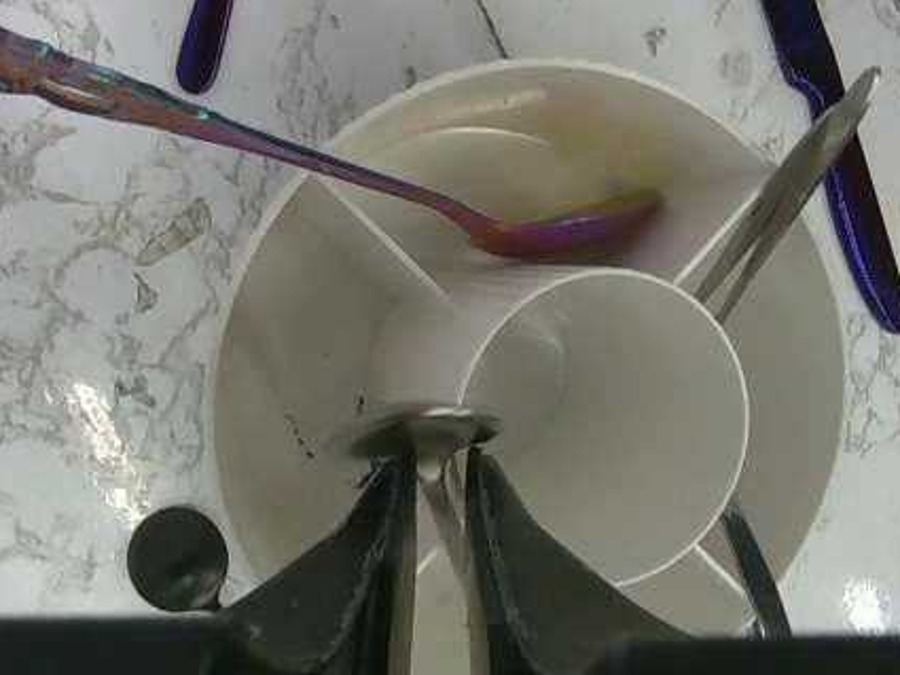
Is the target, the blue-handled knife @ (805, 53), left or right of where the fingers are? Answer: right
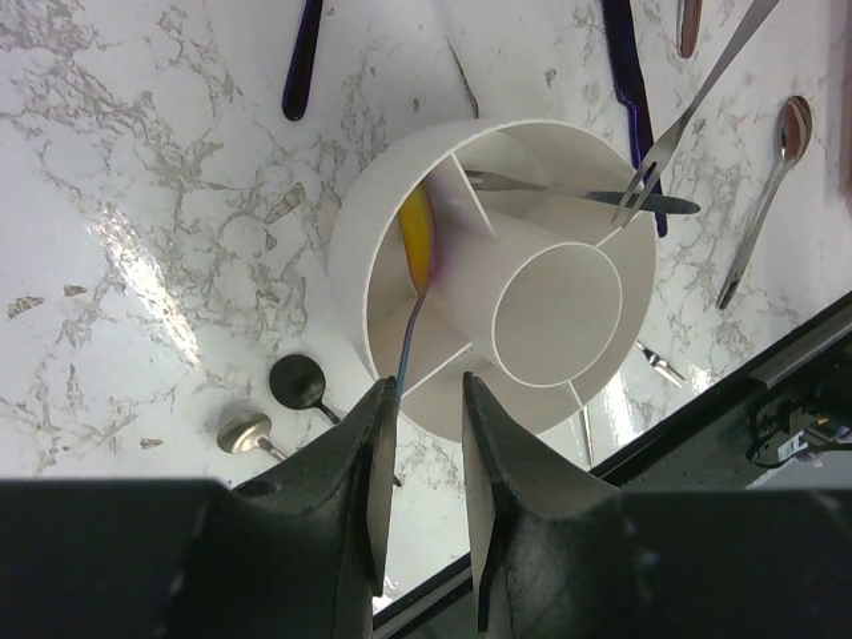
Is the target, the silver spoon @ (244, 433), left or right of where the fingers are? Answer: left
